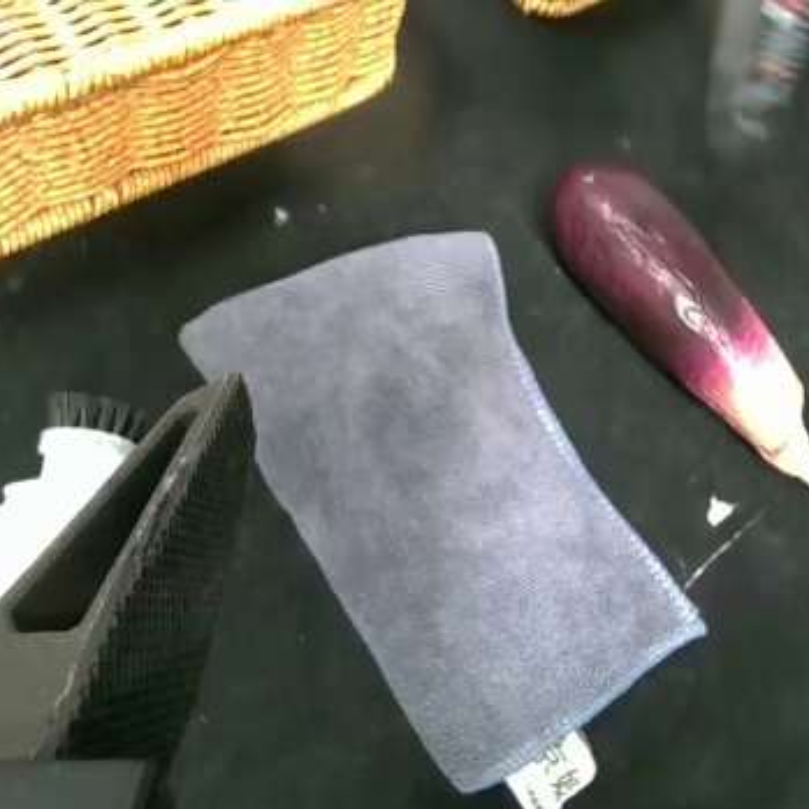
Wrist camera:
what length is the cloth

Roughly 0.167 m

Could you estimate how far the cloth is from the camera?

Roughly 0.235 m

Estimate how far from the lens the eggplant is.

Roughly 0.283 m

